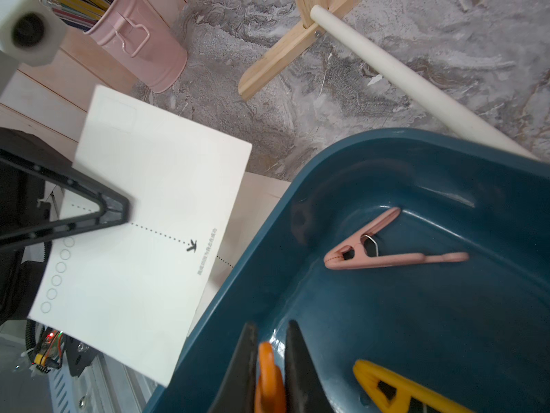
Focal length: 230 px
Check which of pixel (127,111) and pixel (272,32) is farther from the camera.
The more distant is pixel (272,32).
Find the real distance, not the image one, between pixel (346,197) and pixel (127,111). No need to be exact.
Around 16cm, point to point.
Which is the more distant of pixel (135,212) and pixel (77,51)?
Pixel (77,51) is the more distant one.
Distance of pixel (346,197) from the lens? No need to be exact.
About 16cm.
